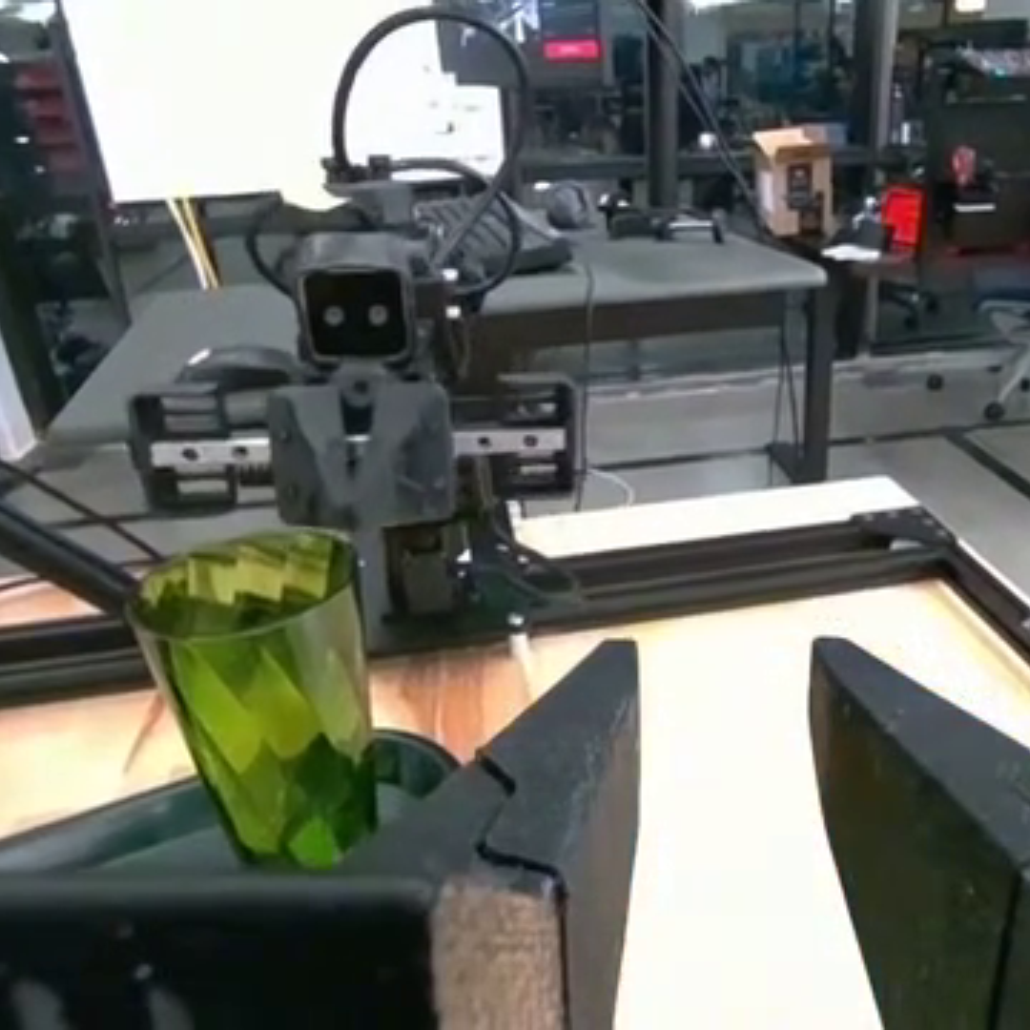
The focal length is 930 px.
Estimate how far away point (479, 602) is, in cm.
61.7
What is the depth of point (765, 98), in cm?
340.5
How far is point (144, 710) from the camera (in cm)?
55.9
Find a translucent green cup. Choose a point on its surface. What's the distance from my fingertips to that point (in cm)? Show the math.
Where the fingertips would meet: pixel (740, 672), depth ≈ 10.9 cm
Translucent green cup: pixel (218, 645), depth ≈ 34.9 cm
Ahead = object depth - fingertip depth = 34.9 - 10.9 = 24.0 cm
Right of the fingertips ≈ -17.3 cm
Down from the fingertips ≈ 3.1 cm
Distance = sqrt(ahead^2 + right^2 + down^2) = sqrt(24.0^2 + (-17.3)^2 + 3.1^2) = 29.7 cm
